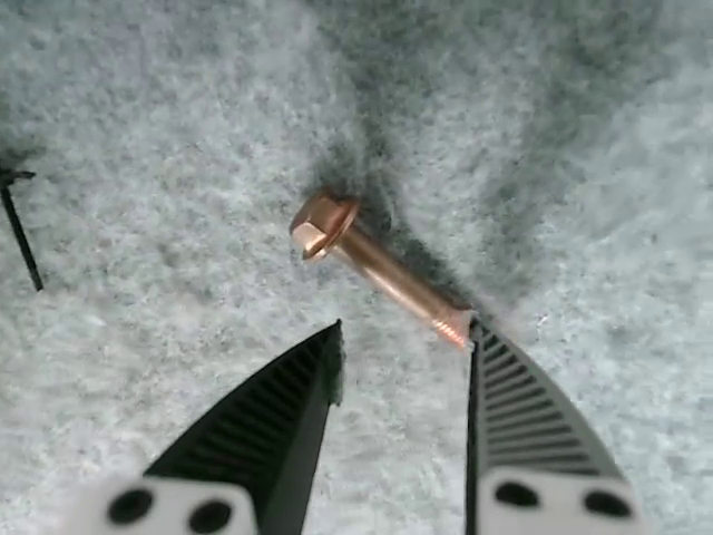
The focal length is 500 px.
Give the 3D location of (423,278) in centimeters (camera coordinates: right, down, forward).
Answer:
(1.9, 0.3, 14.5)

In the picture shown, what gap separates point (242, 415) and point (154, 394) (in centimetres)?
8.5

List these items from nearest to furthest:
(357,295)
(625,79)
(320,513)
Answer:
(625,79) < (357,295) < (320,513)

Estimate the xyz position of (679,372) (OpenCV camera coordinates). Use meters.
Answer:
(0.100, 0.033, 0.157)

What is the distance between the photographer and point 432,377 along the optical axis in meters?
0.161

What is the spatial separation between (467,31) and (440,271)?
0.062 m

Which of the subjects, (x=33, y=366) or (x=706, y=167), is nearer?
(x=706, y=167)

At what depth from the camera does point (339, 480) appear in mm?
183

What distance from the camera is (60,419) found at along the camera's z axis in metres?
0.178

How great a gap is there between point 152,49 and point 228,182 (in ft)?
0.119

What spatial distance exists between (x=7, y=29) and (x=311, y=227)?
89 millimetres

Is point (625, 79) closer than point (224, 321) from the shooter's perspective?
Yes

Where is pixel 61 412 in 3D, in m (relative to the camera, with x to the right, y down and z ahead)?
(-0.103, 0.051, 0.177)

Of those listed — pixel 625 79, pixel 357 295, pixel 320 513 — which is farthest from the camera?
pixel 320 513

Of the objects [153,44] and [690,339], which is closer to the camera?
[153,44]

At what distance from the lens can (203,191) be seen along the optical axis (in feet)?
0.454

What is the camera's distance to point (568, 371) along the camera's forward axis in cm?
15.8

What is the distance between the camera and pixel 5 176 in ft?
0.446

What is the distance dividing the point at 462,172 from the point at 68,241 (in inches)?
4.50

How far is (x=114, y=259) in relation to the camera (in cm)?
14.9

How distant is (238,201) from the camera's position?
0.455 ft

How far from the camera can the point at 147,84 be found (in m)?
0.127
